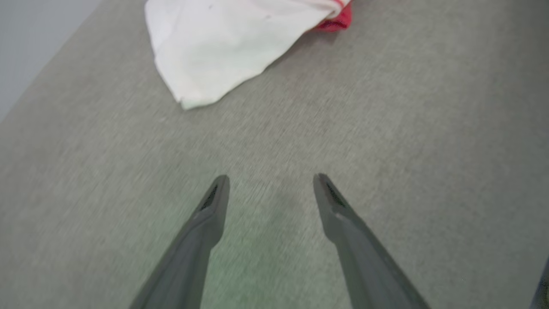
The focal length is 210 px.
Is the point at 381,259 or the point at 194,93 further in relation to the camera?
the point at 194,93

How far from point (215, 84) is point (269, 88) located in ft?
0.147

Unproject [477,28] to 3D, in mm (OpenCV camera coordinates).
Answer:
(192, -112, 187)

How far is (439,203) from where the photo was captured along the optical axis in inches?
5.87

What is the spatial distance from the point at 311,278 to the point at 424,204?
9.6 cm

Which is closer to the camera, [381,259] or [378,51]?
[381,259]

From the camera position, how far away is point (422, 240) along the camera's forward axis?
14.4 cm

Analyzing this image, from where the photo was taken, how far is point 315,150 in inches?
6.29

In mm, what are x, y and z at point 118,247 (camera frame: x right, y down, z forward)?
(-116, 76, 156)

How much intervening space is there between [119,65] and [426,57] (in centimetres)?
28.7

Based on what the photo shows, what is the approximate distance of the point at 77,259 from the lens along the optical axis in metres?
0.159

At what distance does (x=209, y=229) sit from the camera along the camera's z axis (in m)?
0.075

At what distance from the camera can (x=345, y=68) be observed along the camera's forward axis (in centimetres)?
17.7

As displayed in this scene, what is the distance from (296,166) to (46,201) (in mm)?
222

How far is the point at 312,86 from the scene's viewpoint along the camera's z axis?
17.5 centimetres

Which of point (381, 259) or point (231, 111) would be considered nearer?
point (381, 259)

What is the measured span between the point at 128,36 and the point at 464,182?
1.089 ft

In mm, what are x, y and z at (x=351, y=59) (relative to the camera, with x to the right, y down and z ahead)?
(67, -75, 179)

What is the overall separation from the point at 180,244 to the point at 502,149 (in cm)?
23.2

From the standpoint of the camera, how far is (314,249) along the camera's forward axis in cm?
14.3

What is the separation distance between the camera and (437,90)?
0.169 m
